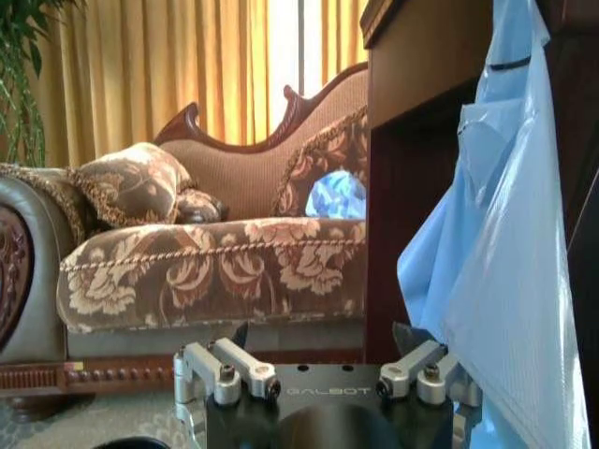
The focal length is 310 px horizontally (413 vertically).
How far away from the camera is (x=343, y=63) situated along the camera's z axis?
2.331 meters

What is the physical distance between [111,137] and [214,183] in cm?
120.5

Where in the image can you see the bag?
(495, 243)

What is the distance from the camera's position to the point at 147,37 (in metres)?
2.244

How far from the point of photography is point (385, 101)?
1.634ft

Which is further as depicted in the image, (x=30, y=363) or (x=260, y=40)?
(x=260, y=40)

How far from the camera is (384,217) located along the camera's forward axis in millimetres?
600

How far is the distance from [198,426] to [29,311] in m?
1.117

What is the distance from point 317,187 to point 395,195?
29.14 inches

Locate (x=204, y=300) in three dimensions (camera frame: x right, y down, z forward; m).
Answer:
(-0.284, 0.152, 0.881)

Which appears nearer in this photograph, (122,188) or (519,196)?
(519,196)

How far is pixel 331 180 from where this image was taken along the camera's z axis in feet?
4.427

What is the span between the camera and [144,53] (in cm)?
225.7

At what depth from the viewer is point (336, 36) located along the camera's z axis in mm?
2324

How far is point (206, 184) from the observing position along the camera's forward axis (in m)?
1.695

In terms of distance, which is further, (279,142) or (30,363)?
(279,142)

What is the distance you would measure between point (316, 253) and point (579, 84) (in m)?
0.738

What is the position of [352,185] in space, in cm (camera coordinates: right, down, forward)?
(22.3, -15.1, 136.4)
